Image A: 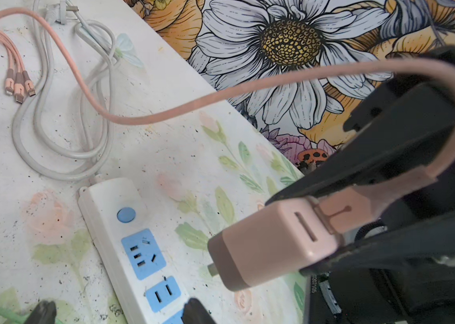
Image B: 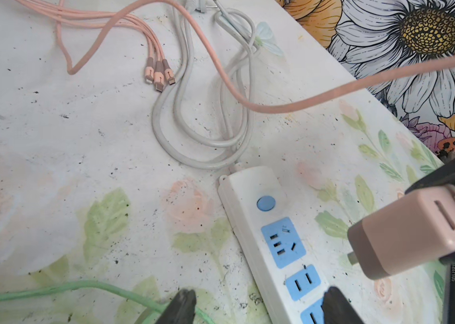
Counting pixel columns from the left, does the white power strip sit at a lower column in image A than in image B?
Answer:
yes
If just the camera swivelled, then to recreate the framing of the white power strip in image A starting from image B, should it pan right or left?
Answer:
right
